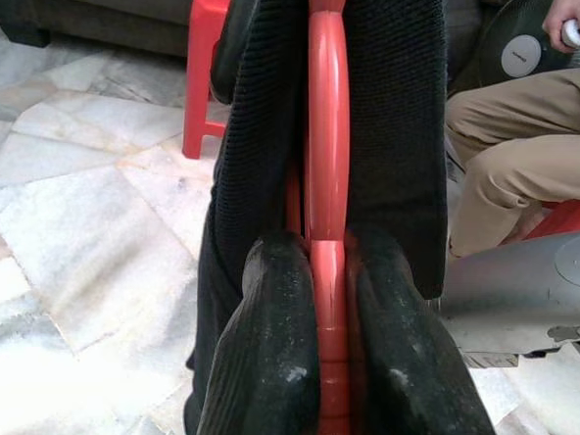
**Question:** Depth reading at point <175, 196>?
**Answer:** 105.4 centimeters.

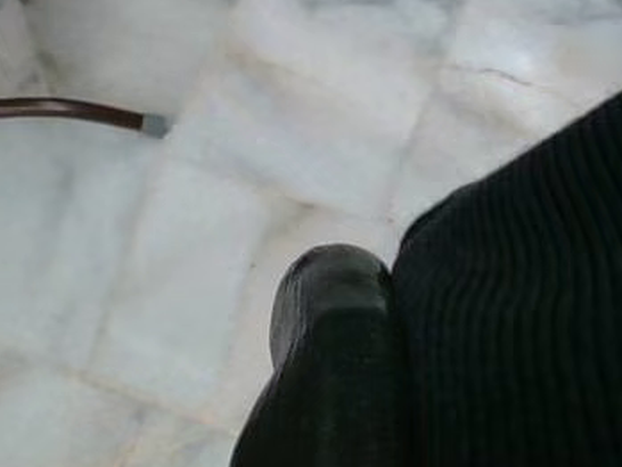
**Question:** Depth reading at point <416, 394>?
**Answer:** 6.3 centimeters.

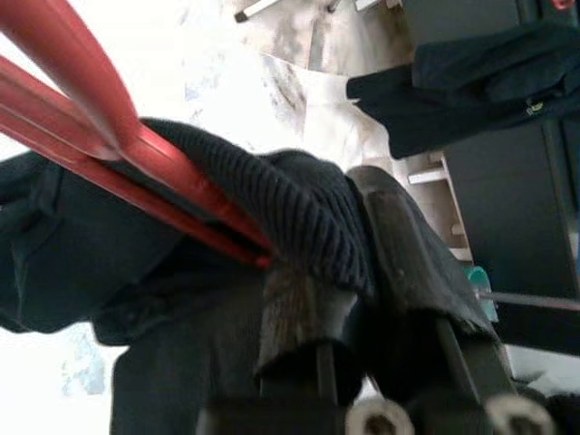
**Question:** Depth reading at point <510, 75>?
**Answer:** 80.5 centimeters.

